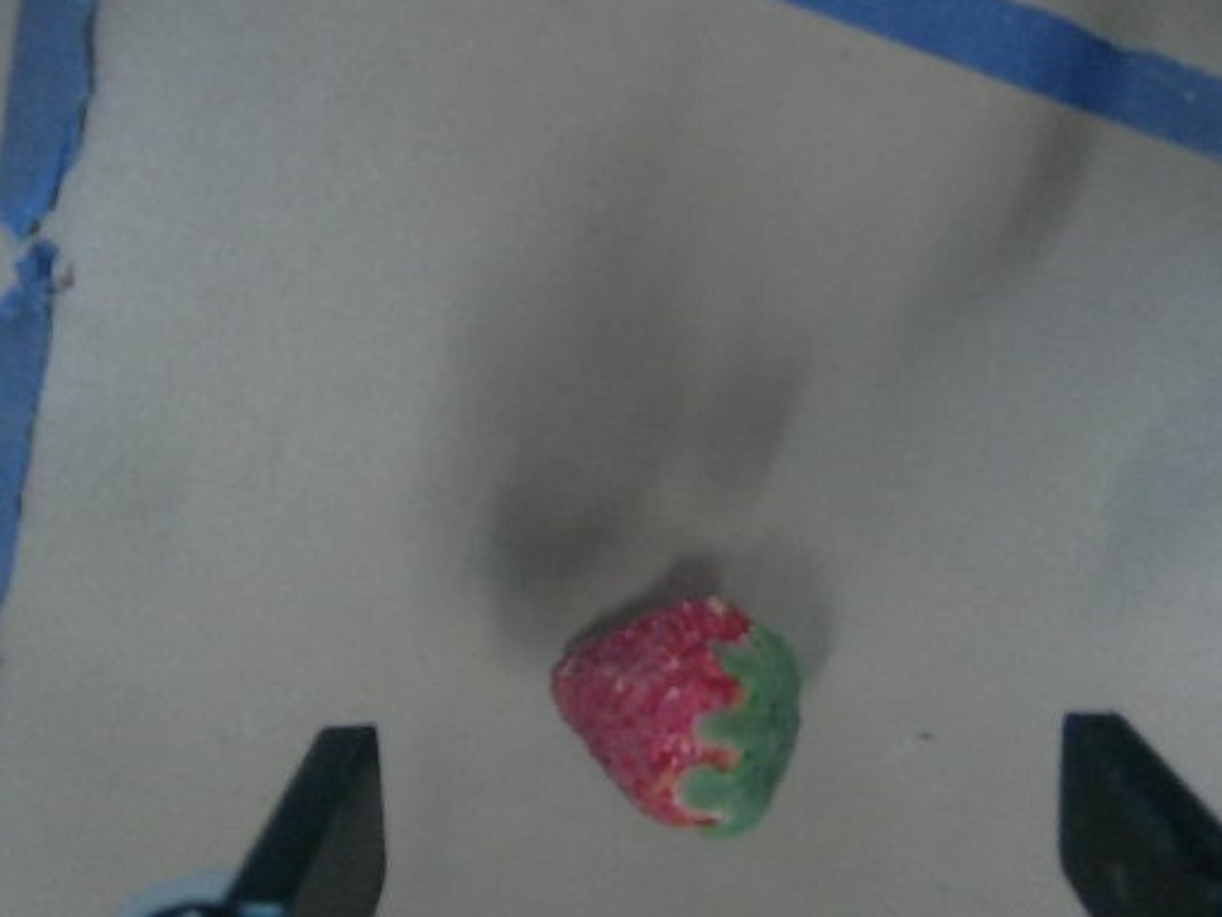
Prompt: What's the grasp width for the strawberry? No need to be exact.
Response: 31mm

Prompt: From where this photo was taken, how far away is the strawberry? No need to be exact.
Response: 151mm

